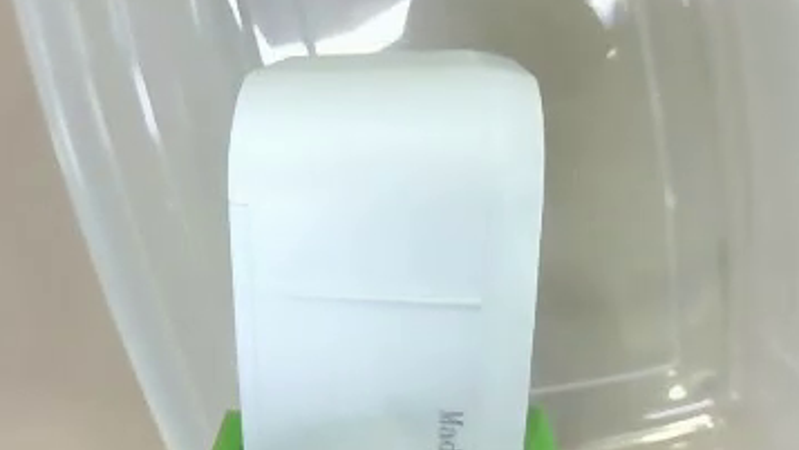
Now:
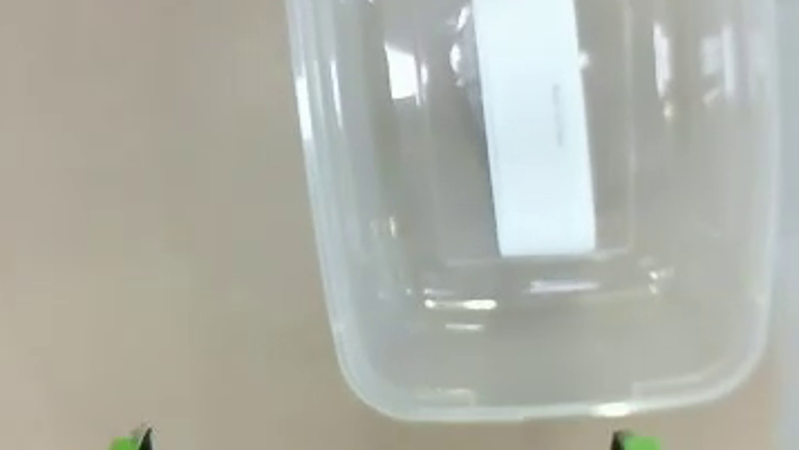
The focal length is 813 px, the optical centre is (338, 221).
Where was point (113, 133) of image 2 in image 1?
out of view
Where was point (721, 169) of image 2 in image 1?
out of view
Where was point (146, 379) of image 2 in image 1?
out of view
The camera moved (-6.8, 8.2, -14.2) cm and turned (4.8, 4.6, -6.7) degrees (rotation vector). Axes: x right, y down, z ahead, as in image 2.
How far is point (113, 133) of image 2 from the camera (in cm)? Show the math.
Match in image 1: out of view, so can't triangulate
Depth by eye ≈ 48.4 cm
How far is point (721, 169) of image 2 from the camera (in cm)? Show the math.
Match in image 1: out of view, so can't triangulate
Depth by eye ≈ 39.7 cm
